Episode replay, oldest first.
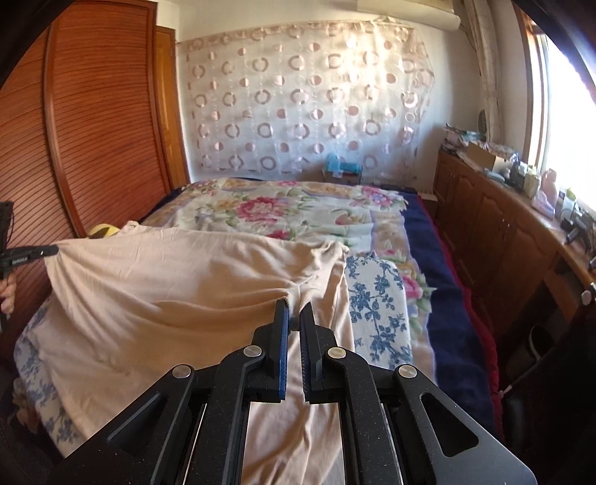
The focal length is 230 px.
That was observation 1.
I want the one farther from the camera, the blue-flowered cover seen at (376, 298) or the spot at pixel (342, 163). spot at pixel (342, 163)
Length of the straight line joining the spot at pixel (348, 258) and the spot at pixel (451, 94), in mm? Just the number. 2112
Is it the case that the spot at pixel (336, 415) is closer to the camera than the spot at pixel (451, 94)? Yes.
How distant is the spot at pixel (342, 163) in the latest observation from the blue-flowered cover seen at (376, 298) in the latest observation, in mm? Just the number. 1801
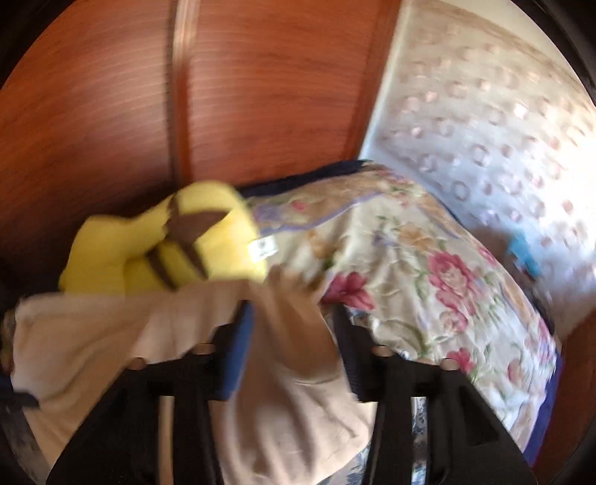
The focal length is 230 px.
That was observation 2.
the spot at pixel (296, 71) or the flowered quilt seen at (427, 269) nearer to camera spot at pixel (296, 71)
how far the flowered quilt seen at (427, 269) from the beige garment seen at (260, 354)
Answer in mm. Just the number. 688
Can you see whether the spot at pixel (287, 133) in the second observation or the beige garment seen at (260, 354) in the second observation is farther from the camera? spot at pixel (287, 133) in the second observation
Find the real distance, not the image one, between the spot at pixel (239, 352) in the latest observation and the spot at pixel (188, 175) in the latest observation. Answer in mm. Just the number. 587
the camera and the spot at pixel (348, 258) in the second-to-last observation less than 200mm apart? No.
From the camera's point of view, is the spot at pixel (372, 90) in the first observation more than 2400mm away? No.
